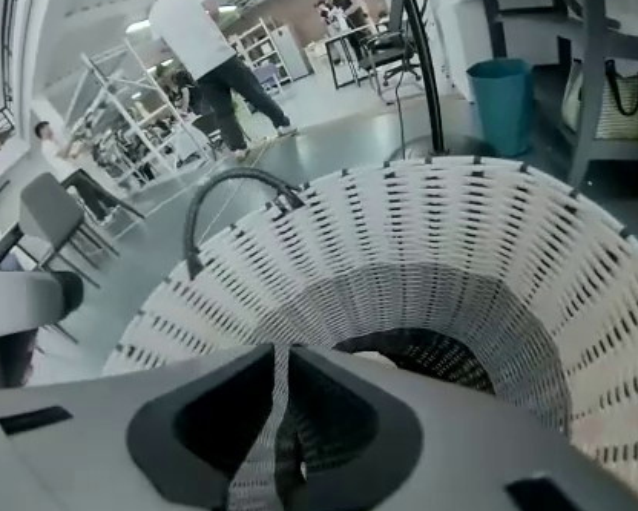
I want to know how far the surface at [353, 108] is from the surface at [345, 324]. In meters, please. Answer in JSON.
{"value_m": 2.46}
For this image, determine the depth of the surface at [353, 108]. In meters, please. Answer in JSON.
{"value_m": 2.15}
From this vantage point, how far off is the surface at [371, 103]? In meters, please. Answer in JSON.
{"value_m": 2.08}
